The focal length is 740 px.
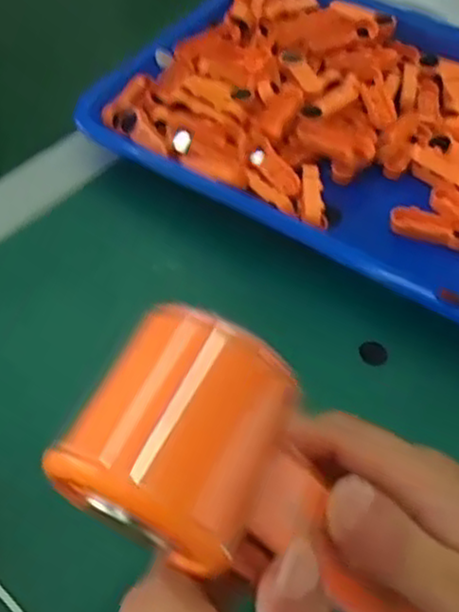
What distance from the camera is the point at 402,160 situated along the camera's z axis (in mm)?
474

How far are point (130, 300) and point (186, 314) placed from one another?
0.222m

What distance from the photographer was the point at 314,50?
52.2 cm

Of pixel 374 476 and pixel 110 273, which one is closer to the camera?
pixel 374 476

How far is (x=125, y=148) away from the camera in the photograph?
455 millimetres

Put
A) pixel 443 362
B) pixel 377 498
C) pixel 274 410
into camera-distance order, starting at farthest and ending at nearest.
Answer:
pixel 443 362 > pixel 377 498 > pixel 274 410

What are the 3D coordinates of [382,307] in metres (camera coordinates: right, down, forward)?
(0.084, 0.000, 0.411)

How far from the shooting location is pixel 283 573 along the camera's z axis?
216mm

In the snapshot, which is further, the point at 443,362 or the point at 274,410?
the point at 443,362

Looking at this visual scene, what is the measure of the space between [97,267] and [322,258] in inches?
5.14

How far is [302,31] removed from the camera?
531mm

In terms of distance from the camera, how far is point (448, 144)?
1.564 ft

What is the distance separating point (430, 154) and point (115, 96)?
209 millimetres

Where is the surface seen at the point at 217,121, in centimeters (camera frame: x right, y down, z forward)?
(-0.8, -12.1, 47.6)

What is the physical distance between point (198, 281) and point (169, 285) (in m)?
0.017

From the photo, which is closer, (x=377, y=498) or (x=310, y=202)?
(x=377, y=498)

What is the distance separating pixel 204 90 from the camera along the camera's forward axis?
486mm

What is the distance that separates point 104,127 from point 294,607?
1.091 feet

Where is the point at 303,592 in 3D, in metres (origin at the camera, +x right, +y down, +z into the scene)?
(0.021, 0.080, 0.215)

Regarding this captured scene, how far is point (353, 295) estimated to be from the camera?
0.415m

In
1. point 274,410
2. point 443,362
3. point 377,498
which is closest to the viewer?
point 274,410

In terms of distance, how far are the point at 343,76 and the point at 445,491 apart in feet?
1.131

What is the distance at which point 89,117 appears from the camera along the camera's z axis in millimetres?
461
